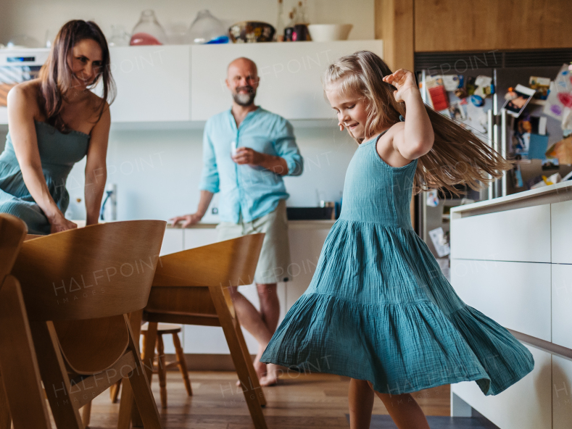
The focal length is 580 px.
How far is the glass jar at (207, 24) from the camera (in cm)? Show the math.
Edge pixels: (188, 31), (227, 31)
True span ≈ 23.9 cm
Span in the image = 227 - 188 = 39 px
Distance from the camera = focal length · true span / span in the image = 580 · 23.9 / 39 = 355.4 cm
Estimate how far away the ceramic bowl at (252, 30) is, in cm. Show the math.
Edge pixels: (228, 32), (275, 31)
True span ≈ 27.8 cm
Span in the image = √((275 - 228)² + (32 - 31)²) = 47 px
Distance from the camera = focal length · true span / span in the image = 580 · 27.8 / 47 = 343.1 cm
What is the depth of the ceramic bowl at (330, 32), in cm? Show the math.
Edge pixels: (308, 28), (352, 28)
True span ≈ 25.8 cm
Span in the image = 352 - 308 = 44 px
Distance from the camera = focal length · true span / span in the image = 580 · 25.8 / 44 = 340.1 cm
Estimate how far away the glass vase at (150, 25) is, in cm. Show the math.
Edge pixels: (129, 41), (166, 41)
True span ≈ 23.0 cm
Span in the image = 166 - 129 = 37 px
Distance from the camera = focal length · true span / span in the image = 580 · 23.0 / 37 = 360.5 cm
